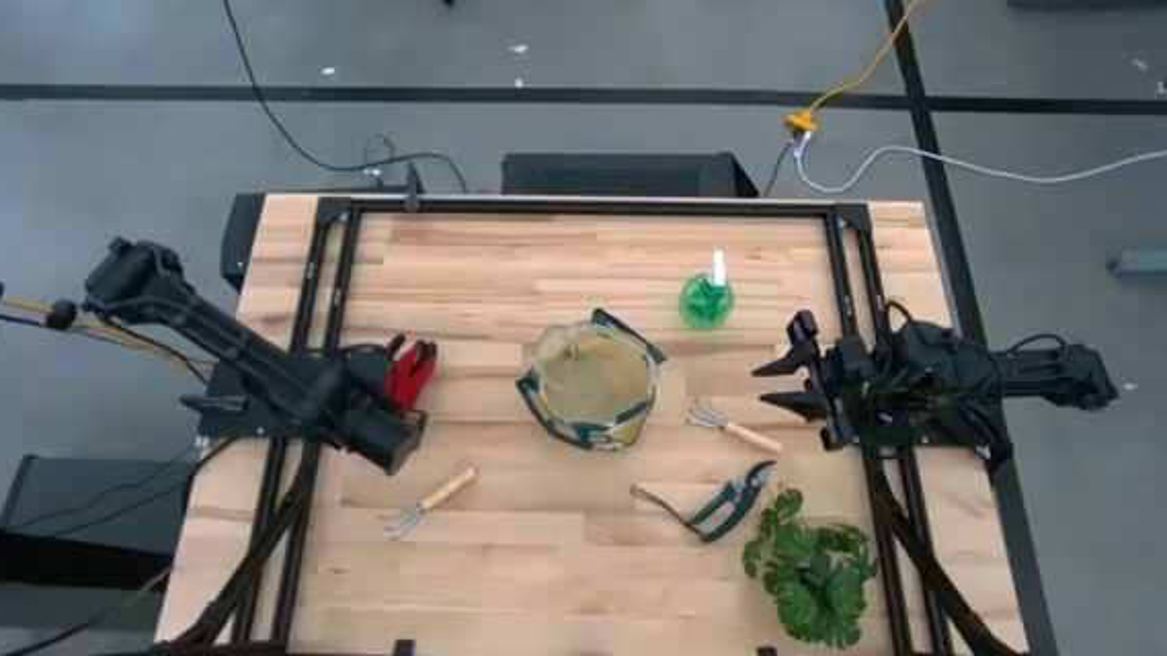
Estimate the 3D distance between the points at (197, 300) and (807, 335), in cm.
73.4
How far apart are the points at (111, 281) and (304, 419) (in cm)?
25.7
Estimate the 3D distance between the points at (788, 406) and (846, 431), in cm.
7.8
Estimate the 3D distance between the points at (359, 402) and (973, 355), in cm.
78.0
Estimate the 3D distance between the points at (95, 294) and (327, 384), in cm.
26.8
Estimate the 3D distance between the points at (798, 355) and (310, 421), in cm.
59.2
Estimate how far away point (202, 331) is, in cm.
67.9
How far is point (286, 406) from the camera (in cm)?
68.9
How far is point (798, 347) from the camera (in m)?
0.85
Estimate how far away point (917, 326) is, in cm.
78.4
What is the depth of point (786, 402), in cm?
83.2
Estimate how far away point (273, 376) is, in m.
0.69
